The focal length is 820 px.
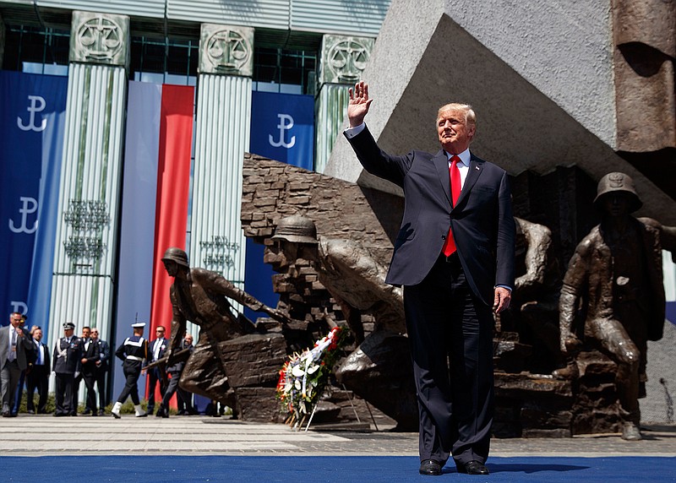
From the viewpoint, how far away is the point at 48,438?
22.5 ft

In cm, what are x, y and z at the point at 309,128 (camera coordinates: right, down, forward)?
(-74, -293, 2139)

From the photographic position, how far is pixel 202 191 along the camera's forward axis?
20.7 meters

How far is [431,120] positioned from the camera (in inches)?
350

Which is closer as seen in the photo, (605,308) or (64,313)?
(605,308)

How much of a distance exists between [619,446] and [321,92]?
1700 centimetres

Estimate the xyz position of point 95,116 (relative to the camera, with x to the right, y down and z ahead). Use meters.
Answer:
(-6.14, -3.15, 20.81)

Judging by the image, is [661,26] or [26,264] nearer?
[661,26]

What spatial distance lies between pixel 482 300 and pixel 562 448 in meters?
2.74

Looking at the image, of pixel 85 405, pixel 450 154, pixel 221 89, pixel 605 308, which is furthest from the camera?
pixel 221 89

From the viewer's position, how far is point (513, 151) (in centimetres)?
890

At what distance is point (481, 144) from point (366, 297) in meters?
2.67

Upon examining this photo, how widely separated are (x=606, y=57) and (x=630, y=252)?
6.70 ft

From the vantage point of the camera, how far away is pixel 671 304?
1927 centimetres

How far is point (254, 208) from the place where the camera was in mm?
11914

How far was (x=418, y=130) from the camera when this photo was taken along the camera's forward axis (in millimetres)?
9156

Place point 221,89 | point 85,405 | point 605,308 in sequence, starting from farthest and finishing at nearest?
point 221,89
point 85,405
point 605,308

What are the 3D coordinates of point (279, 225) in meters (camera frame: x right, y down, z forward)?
(-0.58, -0.16, 8.09)

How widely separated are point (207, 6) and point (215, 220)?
586cm

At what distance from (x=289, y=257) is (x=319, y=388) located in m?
1.46

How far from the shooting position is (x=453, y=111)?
12.0 feet

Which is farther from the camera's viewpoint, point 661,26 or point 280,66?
point 280,66

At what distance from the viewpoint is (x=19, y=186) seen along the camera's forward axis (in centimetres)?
1997
